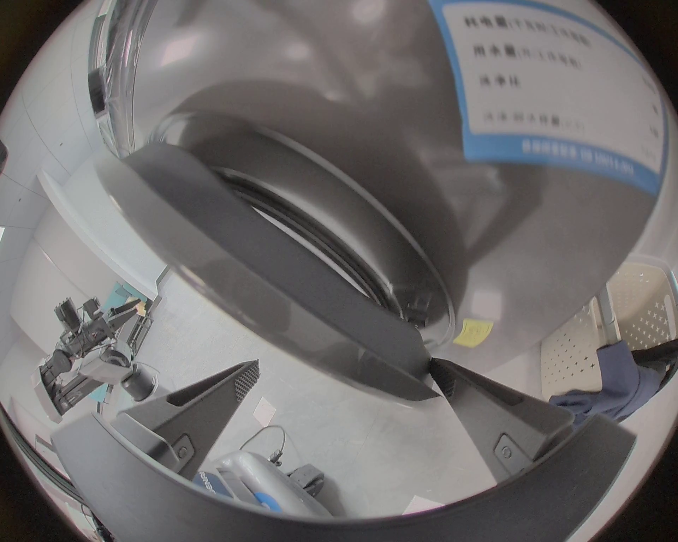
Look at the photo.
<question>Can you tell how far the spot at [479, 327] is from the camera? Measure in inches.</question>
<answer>3.9 inches</answer>
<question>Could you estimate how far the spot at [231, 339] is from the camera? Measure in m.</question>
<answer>0.923 meters</answer>
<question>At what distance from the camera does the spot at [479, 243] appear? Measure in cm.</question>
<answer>5.5 centimeters</answer>
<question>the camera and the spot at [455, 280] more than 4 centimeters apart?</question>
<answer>Yes</answer>
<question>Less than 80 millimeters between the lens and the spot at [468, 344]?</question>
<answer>No</answer>
